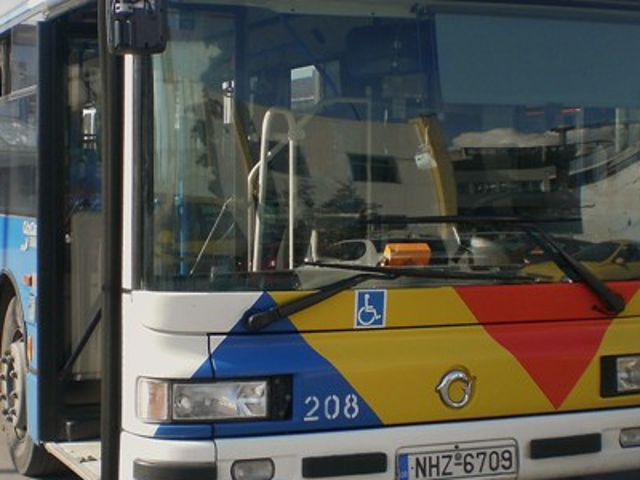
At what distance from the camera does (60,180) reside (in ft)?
20.4

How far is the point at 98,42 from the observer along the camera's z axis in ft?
19.4

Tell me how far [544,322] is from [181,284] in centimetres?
163

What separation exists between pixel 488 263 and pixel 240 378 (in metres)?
1.20

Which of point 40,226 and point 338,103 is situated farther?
point 40,226

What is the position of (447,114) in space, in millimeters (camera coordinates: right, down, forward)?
(544, -538, 5341)

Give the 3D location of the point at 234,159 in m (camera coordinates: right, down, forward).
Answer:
(-0.35, -0.33, 5.01)

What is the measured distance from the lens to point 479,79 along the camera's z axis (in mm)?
5438

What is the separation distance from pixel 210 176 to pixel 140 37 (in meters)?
0.64

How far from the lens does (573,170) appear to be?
220 inches

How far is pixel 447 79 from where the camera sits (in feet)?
17.7

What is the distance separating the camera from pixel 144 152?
499cm

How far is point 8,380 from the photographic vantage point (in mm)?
7178

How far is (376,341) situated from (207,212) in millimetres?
882

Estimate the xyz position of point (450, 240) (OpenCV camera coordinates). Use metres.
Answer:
(0.55, 0.00, 5.27)

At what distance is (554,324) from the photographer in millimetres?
5508

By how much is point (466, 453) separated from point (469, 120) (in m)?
1.41

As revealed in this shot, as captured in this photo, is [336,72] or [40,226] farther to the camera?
[40,226]

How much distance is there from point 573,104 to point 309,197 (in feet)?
4.53

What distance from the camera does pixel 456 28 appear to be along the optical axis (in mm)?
5479
